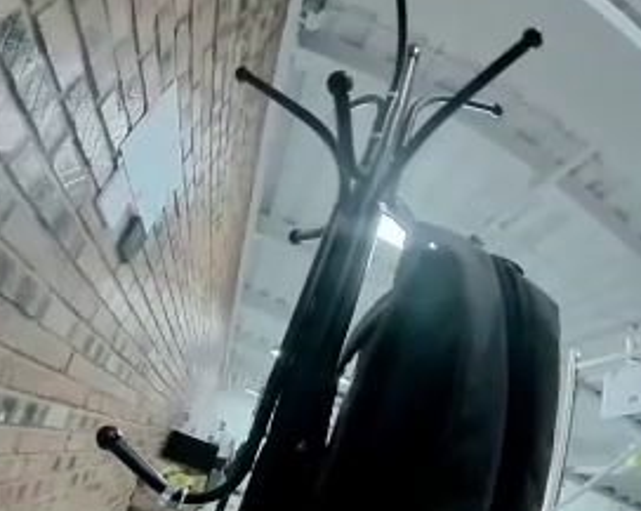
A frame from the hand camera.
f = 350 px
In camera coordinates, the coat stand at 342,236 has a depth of 0.35 m.
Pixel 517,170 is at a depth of 1.87 m.
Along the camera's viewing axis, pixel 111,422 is 0.92 m out.
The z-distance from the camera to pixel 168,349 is 1.40 m.
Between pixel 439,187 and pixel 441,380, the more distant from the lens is pixel 439,187.
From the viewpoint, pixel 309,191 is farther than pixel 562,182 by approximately 0.72 m.
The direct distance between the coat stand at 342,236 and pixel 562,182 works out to 1.95 m.
